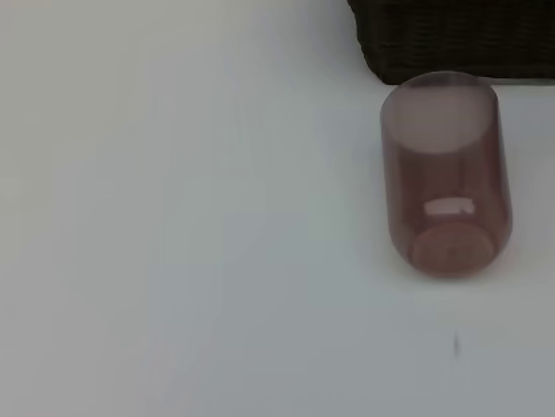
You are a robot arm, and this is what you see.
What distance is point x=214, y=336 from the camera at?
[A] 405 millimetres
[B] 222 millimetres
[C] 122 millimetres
A
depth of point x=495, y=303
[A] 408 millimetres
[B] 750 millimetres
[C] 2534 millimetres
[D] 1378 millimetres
A
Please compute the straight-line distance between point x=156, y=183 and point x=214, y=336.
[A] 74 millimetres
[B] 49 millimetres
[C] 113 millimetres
C
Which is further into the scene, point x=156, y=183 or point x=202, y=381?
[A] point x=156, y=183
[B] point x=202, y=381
A
